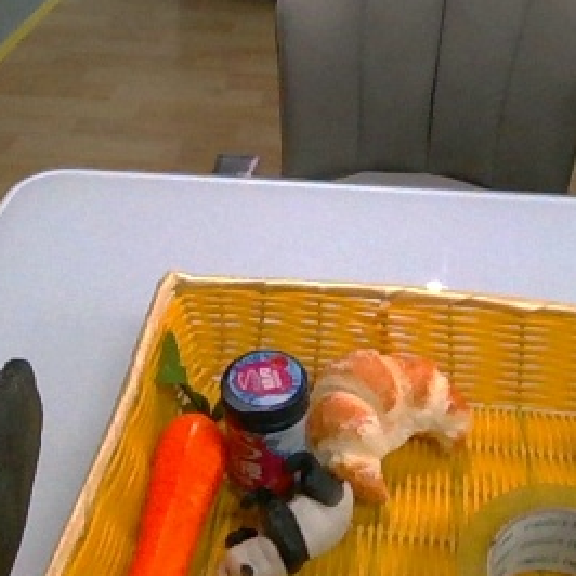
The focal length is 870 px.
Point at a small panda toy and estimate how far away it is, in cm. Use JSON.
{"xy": [304, 527], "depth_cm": 44.2}
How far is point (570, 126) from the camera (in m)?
1.062
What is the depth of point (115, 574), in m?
0.426
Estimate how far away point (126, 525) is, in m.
0.443
